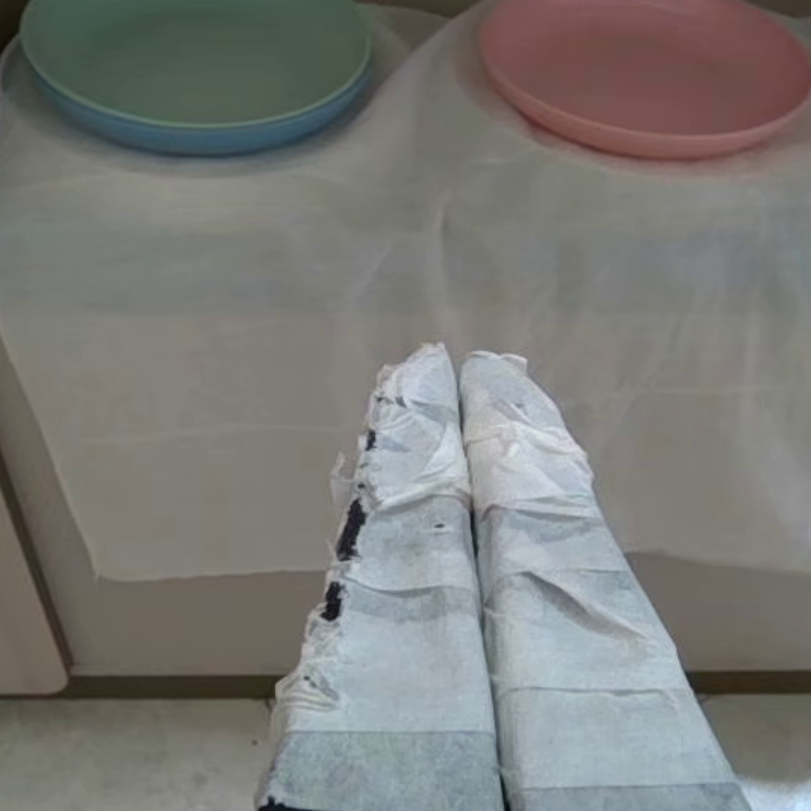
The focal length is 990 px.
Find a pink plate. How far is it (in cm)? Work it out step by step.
Pixel: (645, 64)
Opposite edges: (480, 40), (808, 94)
Size in the image = √((808 − 480)² + (94 − 40)²) = 332 px
Real size ≈ 19.5 cm
Distance from the camera = focal length × real size ÷ size in the image = 990 × 19.5 ÷ 332 = 58.1 cm
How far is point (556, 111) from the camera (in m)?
0.534
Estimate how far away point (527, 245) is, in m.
0.520
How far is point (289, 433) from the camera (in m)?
0.583
